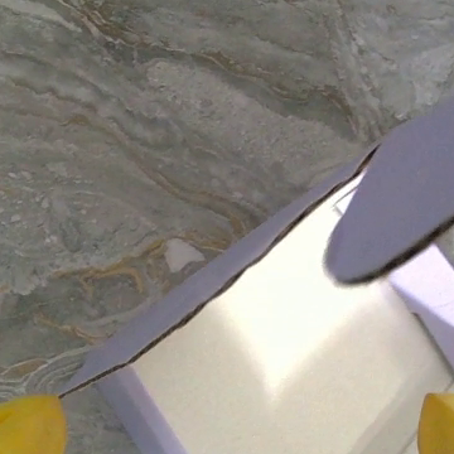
1. What lateral offset do the fingertips have to make up to be aligned with the paper box located at 267,400 in mm? A rough figure will do.
15 to the right
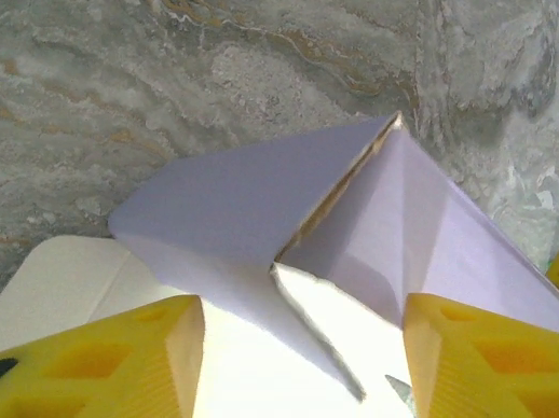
2. What lateral offset do the fingertips have to make up to be aligned with the thin cardboard paper box located at 348,205 in mm? A rough figure will do.
10 to the right
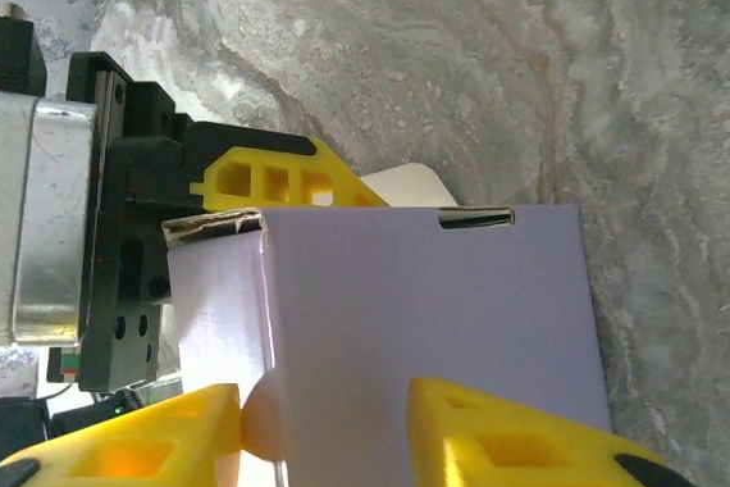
3. What lateral offset do the fingertips have to make up to be aligned with the box located at 318,309 in mm? A rough figure will do.
2 to the left
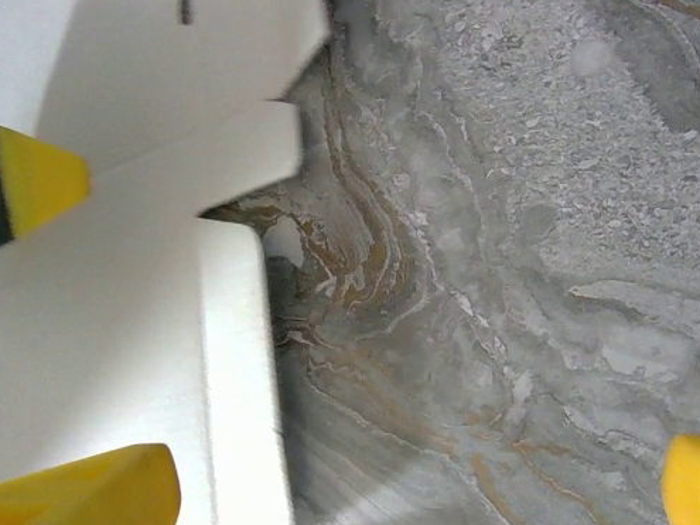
4. What lateral offset do the fingertips have to make up to be aligned with the thin cardboard paper box located at 116,327 in mm? A rough figure will do.
133 to the left
